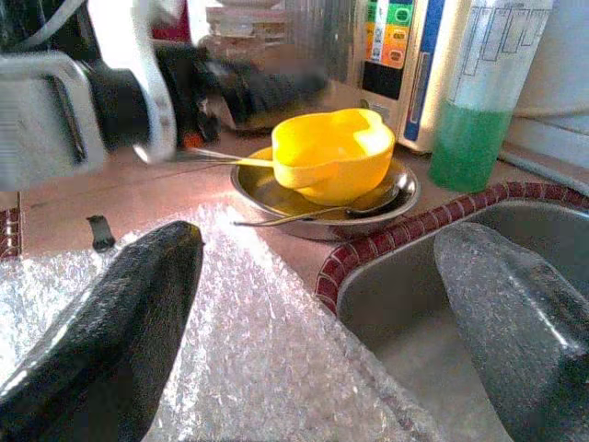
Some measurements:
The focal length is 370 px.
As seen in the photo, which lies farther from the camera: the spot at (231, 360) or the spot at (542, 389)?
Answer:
spot at (231, 360)
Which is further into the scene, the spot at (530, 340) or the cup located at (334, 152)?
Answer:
cup located at (334, 152)
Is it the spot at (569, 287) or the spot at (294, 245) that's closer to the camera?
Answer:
spot at (569, 287)
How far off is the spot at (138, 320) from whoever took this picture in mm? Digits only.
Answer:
62
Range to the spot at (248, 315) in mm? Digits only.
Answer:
202
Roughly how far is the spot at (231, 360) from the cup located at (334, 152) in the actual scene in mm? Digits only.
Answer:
247
